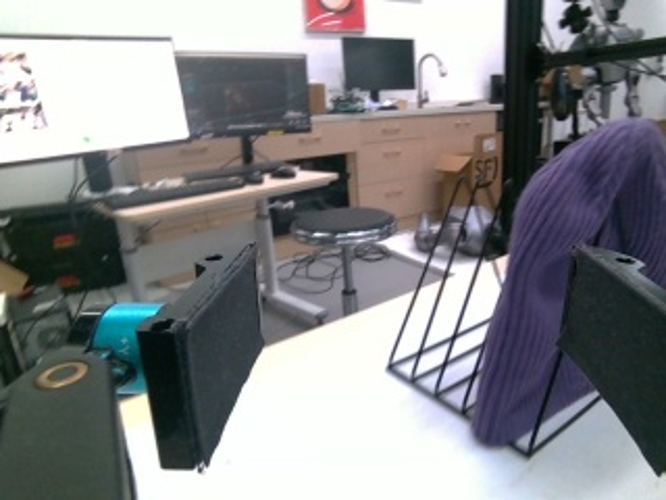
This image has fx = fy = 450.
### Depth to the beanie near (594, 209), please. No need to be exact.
29 cm

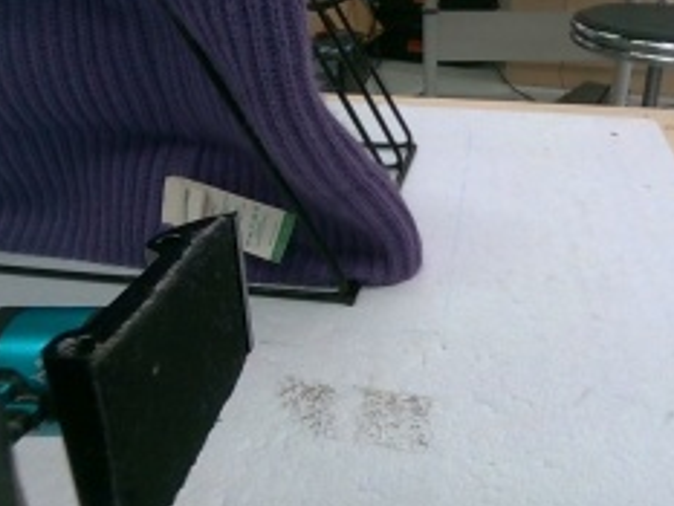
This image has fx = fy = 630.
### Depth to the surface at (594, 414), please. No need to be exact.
19 cm

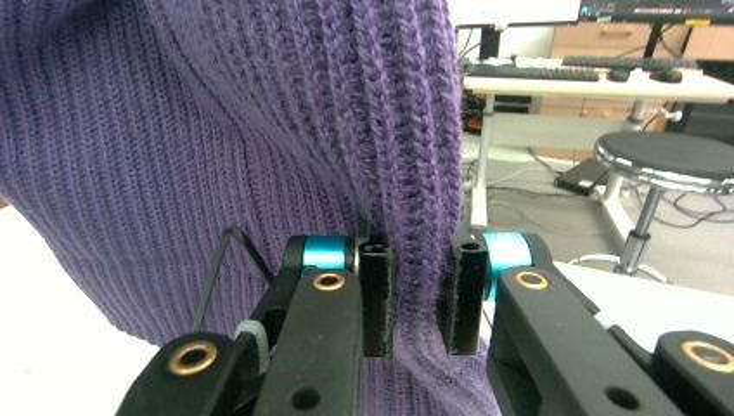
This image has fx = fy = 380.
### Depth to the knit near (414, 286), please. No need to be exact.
9 cm

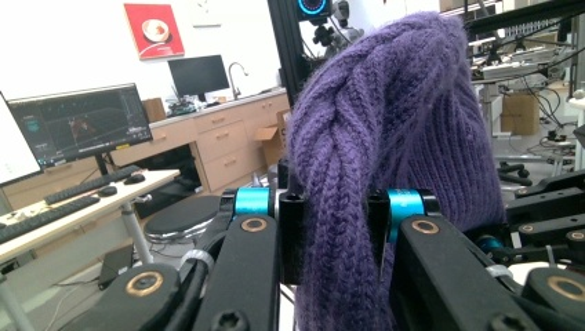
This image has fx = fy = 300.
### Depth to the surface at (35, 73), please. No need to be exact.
231 cm

